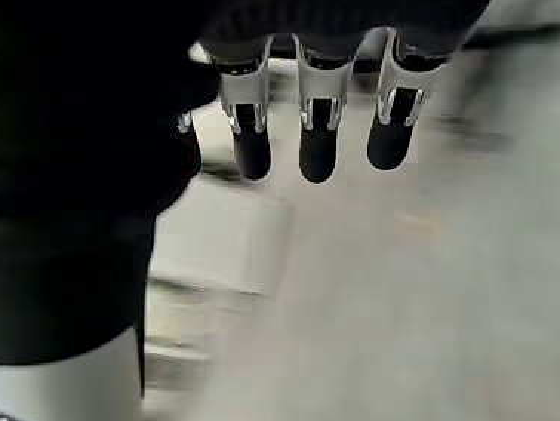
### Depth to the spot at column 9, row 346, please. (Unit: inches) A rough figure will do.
2 in or so.

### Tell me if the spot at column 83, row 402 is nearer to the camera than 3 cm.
no

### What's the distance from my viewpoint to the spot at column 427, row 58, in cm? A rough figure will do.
Approximately 13 cm.

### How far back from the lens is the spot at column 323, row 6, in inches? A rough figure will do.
It's 3 in away.

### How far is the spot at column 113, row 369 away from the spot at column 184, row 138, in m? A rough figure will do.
Somewhere around 0.04 m.

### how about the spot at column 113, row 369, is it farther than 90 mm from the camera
no

